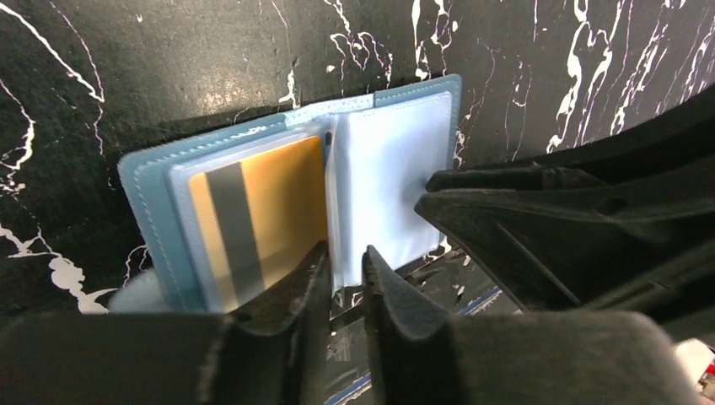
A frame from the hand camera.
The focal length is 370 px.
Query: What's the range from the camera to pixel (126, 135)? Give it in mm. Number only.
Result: 116
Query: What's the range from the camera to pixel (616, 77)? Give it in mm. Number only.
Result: 296
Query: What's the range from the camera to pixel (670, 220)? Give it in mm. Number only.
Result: 116
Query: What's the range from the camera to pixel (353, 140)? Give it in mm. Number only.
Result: 160
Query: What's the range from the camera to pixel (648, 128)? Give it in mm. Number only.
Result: 139
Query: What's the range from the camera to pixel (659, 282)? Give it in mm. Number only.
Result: 121
